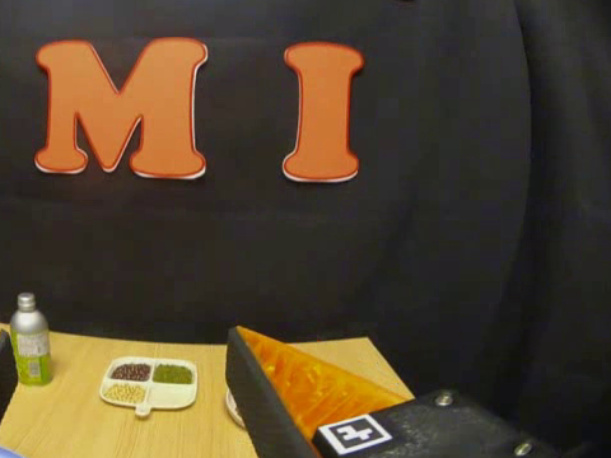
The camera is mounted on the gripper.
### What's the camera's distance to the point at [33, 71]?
roughly 679 mm

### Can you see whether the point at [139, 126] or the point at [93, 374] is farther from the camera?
the point at [139, 126]

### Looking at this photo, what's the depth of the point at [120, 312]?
roughly 856 mm

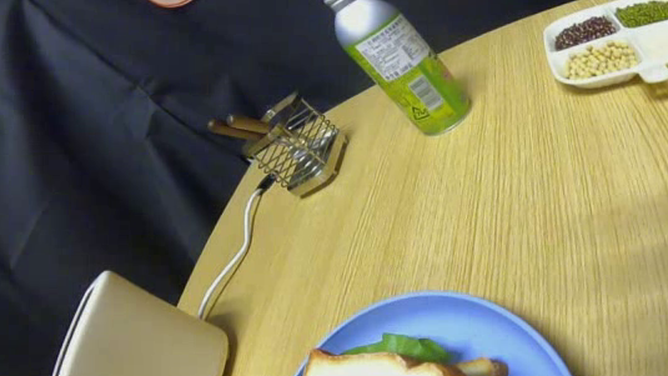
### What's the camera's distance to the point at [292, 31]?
roughly 754 mm

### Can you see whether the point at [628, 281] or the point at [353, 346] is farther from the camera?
the point at [353, 346]

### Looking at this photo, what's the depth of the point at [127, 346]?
roughly 310 mm

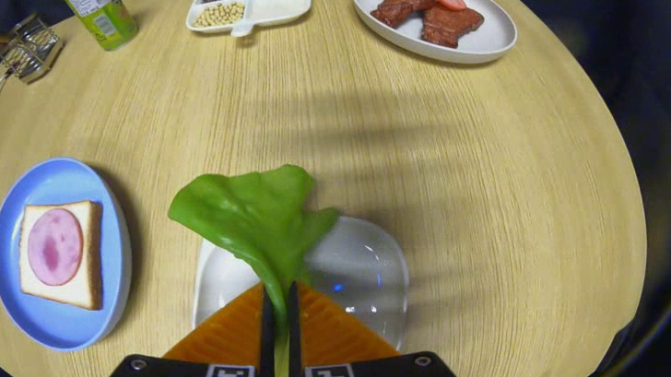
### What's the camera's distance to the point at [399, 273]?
roughly 192 mm

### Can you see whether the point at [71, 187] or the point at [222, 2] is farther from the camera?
the point at [222, 2]

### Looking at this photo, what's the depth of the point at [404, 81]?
roughly 264 mm

